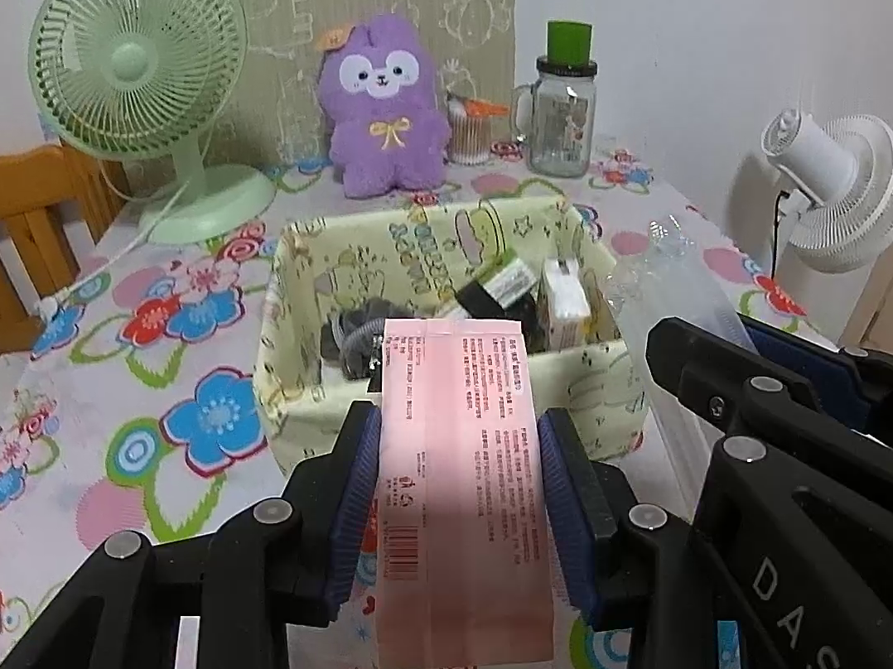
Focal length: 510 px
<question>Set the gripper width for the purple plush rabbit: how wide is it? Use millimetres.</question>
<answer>around 122 mm</answer>
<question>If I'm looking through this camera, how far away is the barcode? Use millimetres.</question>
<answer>around 102 mm</answer>
